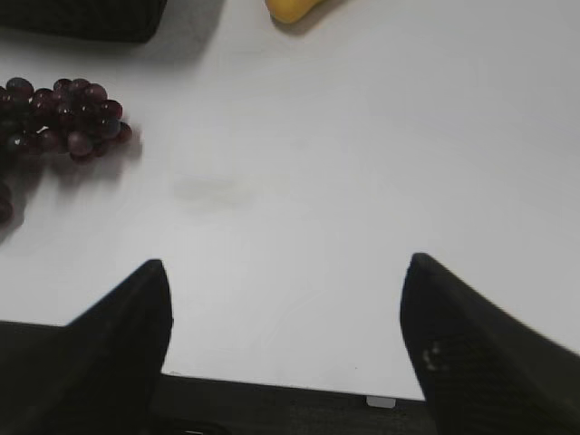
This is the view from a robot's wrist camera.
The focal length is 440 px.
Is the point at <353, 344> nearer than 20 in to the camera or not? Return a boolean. true
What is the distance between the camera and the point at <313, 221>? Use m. Depth: 0.340 m.
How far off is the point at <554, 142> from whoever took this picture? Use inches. Somewhere near 14.3 in.
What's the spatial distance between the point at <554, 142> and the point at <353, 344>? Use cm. approx 23.3 cm
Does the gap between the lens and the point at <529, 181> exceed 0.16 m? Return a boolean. true
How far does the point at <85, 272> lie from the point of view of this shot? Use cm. It's roughly 32.8 cm from the lens.
